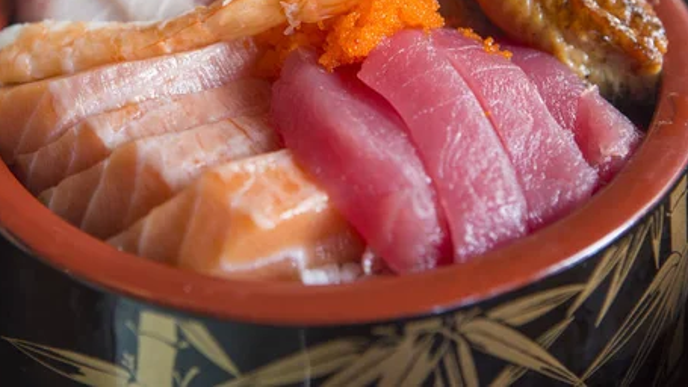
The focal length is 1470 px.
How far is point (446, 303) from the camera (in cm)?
24.7
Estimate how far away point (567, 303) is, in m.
0.26
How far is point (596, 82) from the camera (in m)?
0.30
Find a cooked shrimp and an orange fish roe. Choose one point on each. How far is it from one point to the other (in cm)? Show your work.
Cooked shrimp: pixel (188, 29), depth ≈ 28.8 cm
Orange fish roe: pixel (354, 29), depth ≈ 28.0 cm
Difference across the image ≈ 3.2 cm
Depth difference = 28.8 - 28.0 = 0.8 cm
Distance = √(difference across the image² + depth difference²) = √(3.2² + 0.8²) = 3.3 cm
